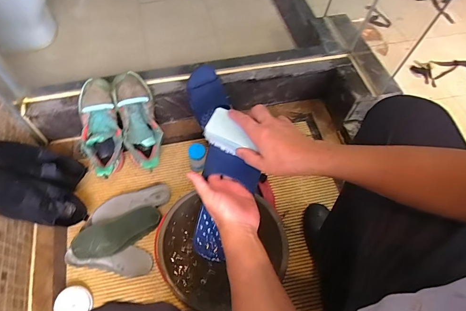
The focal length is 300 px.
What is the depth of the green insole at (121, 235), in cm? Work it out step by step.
Edges: (70, 249), (161, 217)
True size across the view ≈ 25.9 cm
Apparent size = √((161 - 70)² + (249 - 217)²) = 96 px
Distance from the camera = focal length × true size / apparent size = 300 × 25.9 / 96 = 80.9 cm
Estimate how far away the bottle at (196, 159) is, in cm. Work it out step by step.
Edges: (198, 142), (194, 171)
True size across the view ≈ 8.8 cm
Apparent size = √((198 - 194)² + (171 - 142)²) = 29 px
Distance from the camera = focal length × true size / apparent size = 300 × 8.8 / 29 = 91.0 cm
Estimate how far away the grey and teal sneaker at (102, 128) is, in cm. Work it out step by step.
Edges: (97, 77), (104, 177)
True size across the view ≈ 28.4 cm
Apparent size = √((104 - 97)² + (177 - 77)²) = 100 px
Distance from the camera = focal length × true size / apparent size = 300 × 28.4 / 100 = 85.2 cm
